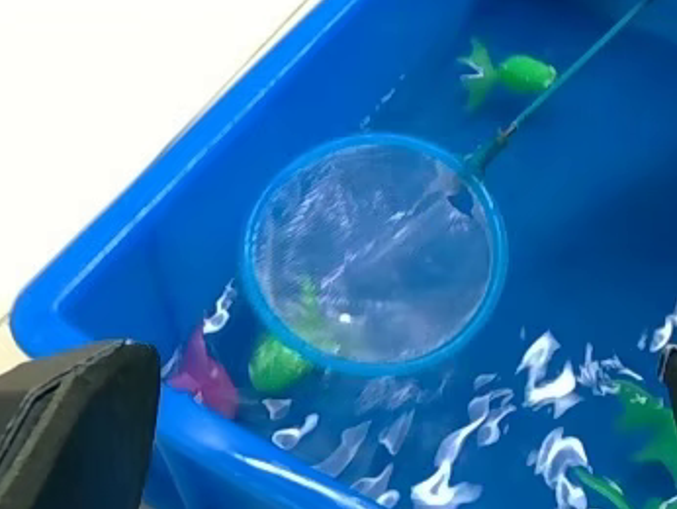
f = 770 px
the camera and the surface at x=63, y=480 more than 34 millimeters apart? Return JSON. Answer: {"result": true}
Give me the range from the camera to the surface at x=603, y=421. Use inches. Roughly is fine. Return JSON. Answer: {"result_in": 9}
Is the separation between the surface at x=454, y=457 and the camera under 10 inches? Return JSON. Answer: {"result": true}
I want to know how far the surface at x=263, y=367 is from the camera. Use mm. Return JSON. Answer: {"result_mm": 223}
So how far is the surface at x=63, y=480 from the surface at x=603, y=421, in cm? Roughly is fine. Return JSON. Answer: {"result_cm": 19}
